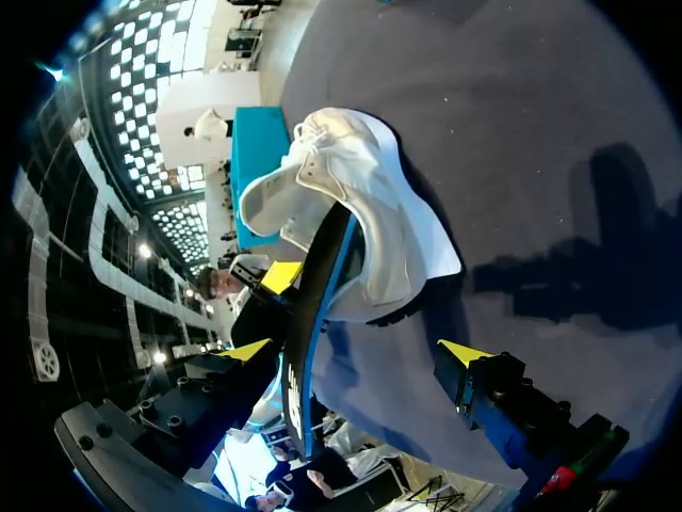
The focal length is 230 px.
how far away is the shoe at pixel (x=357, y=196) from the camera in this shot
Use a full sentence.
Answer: From the lens, the shoe at pixel (x=357, y=196) is about 16.4cm away.
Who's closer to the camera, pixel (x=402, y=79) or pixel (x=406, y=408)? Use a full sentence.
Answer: In this photo, of pixel (x=402, y=79) and pixel (x=406, y=408), the one closer to the camera is pixel (x=402, y=79).
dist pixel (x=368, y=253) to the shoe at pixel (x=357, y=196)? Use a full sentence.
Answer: In the real scene, pixel (x=368, y=253) and the shoe at pixel (x=357, y=196) are separated by 4.4cm, point to point.
